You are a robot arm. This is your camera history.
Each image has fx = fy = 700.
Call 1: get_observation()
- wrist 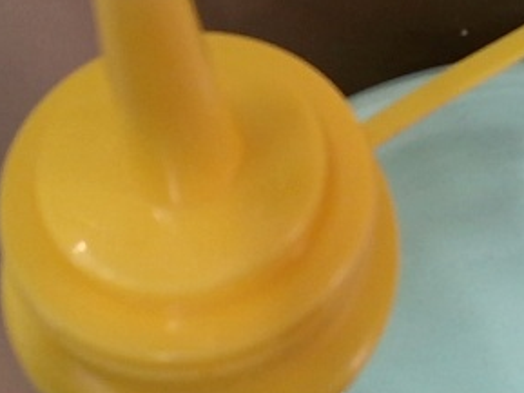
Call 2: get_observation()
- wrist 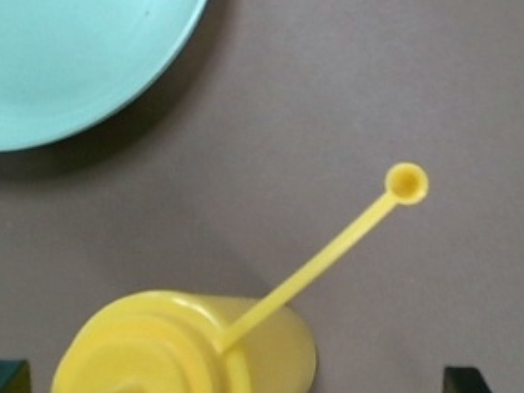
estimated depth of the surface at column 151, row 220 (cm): 32.5
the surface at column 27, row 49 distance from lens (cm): 34.9
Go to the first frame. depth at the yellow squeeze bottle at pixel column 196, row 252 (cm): 7.2
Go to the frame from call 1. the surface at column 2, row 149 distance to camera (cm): 23.3
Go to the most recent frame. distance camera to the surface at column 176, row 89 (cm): 33.5
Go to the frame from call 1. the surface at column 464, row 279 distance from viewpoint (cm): 21.2
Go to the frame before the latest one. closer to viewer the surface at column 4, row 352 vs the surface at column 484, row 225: surface at column 484, row 225
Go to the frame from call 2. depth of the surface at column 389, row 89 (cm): 31.3
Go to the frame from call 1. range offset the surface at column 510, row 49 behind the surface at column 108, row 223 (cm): 6.3
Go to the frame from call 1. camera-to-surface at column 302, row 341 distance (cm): 7.7
